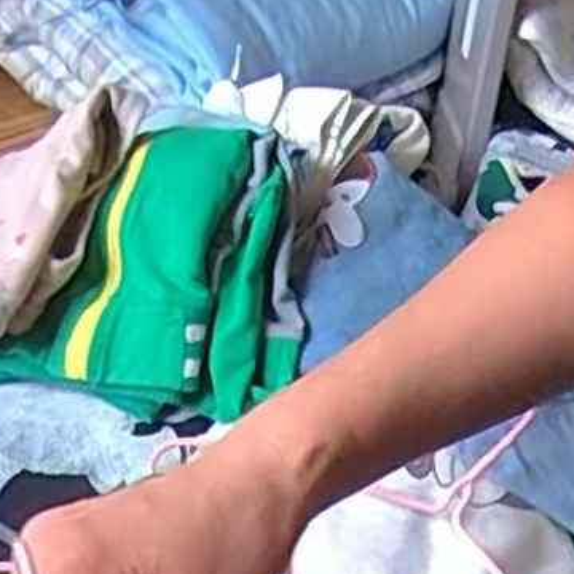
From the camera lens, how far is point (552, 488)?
61.6cm

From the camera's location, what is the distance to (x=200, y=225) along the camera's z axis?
60.1cm

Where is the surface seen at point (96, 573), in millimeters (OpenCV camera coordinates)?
(-53, 80, 301)

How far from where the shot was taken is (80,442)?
1.986ft

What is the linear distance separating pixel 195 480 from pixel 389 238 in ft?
1.14

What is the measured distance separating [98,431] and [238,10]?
415 millimetres

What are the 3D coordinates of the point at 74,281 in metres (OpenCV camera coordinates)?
(-0.122, -0.003, 0.607)

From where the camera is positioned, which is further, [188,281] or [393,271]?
[393,271]

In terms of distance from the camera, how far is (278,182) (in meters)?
0.60

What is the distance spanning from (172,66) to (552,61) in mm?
307

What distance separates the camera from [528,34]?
0.77 meters

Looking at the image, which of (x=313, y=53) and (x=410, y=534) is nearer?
(x=410, y=534)

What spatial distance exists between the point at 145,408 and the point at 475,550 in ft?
0.62

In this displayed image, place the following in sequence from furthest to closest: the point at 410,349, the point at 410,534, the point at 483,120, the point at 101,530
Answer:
the point at 483,120 > the point at 410,534 > the point at 410,349 > the point at 101,530

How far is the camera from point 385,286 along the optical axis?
64.6 cm

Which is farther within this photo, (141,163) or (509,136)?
(509,136)

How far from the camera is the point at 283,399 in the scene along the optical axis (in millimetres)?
371

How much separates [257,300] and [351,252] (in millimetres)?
80

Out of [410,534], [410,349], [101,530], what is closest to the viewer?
[101,530]

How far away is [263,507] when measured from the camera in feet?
1.08

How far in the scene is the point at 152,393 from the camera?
59.6cm

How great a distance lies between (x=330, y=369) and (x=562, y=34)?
1.630 feet

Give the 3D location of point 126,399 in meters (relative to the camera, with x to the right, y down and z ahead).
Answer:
(-0.090, 0.063, 0.599)
